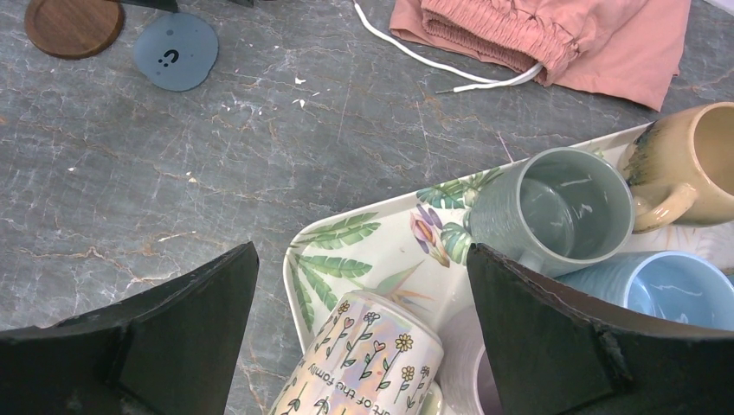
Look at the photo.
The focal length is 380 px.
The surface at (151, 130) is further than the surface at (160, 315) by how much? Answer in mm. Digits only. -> 277
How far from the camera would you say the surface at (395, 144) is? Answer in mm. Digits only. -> 371
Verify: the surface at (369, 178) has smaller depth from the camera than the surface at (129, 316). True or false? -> False.
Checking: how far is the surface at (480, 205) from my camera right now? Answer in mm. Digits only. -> 327
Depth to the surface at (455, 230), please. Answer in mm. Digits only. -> 348
